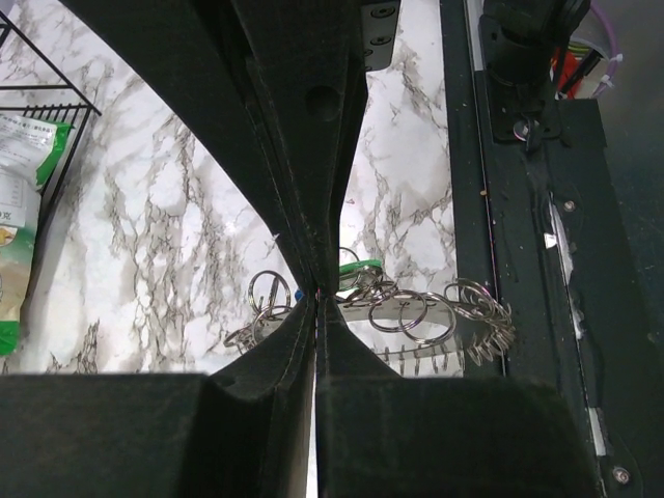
### What is the direct line distance between pixel (100, 224) and pixel (461, 216)?
(1) 67.1cm
(2) 25.8cm
(3) 41.6cm
(4) 16.0cm
3

### Tell me the distance from the camera to pixel (426, 185).
(1) 31.0cm
(2) 21.7cm
(3) 44.2cm
(4) 15.2cm
3

### Pixel (112, 85) — depth?
(1) 96.7cm
(2) 57.4cm
2

### Compute the depth difference, pixel (551, 25) minus pixel (382, 50).
(1) 23.7cm
(2) 44.7cm
1

### Is pixel (100, 224) less than 20cm out from the lens?
(1) Yes
(2) No
2

### Range to pixel (461, 216)?
(1) 60.6cm
(2) 42.3cm
2

